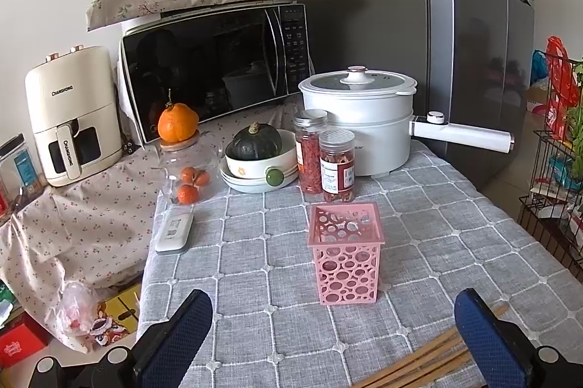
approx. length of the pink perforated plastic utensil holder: 4.5 inches
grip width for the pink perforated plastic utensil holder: 2.6 inches
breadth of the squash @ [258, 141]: 3.8 inches
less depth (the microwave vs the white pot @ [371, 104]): The white pot
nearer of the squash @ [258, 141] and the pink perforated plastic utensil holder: The pink perforated plastic utensil holder
